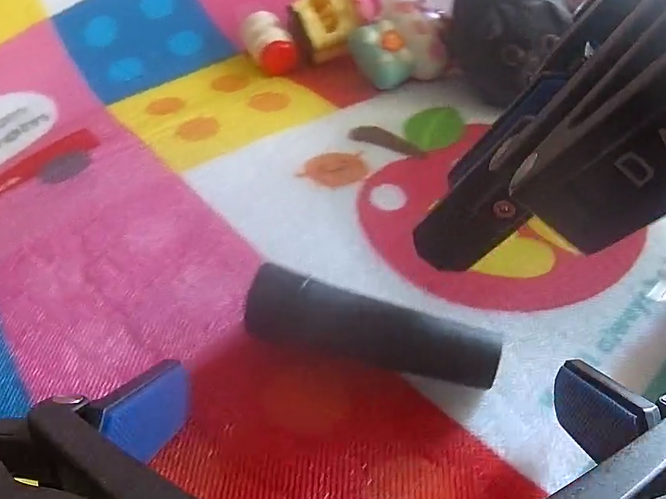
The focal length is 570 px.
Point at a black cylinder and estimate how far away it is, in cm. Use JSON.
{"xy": [293, 309], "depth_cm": 16.4}
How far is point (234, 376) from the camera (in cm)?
16.8
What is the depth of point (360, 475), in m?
0.144
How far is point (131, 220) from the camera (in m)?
0.229
